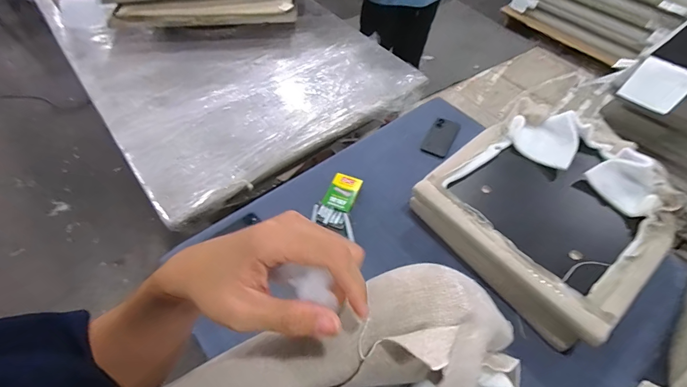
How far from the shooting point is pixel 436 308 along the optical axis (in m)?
0.22

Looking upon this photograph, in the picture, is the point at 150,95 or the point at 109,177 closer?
the point at 150,95

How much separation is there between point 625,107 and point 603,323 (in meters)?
0.86

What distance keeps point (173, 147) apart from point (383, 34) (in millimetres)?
1083

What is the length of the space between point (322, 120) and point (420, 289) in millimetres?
966

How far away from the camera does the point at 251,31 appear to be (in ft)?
4.49

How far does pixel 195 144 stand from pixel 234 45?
0.51 m

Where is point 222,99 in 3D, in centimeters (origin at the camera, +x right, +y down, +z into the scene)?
(-41.4, -32.2, 117.9)

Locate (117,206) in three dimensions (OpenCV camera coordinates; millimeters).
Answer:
(-1262, 73, 1926)

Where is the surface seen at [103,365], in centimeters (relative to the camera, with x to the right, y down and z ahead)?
(-21.8, 15.7, 31.3)

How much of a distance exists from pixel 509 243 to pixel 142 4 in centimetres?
146.2

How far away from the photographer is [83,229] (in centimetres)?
181.6

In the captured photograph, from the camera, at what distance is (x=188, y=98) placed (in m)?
1.17

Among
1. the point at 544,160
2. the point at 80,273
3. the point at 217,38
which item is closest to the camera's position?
the point at 544,160

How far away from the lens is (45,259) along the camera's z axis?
1772 millimetres

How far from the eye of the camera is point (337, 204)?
0.89 metres

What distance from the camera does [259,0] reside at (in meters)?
1.32

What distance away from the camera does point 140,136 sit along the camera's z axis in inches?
42.49

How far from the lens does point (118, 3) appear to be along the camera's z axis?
4.162 feet

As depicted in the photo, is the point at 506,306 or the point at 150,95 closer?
the point at 506,306

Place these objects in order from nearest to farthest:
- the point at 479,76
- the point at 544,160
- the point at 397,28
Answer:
the point at 544,160 → the point at 397,28 → the point at 479,76

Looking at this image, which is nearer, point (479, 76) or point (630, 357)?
point (630, 357)

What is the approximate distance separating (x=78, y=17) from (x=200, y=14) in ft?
1.55
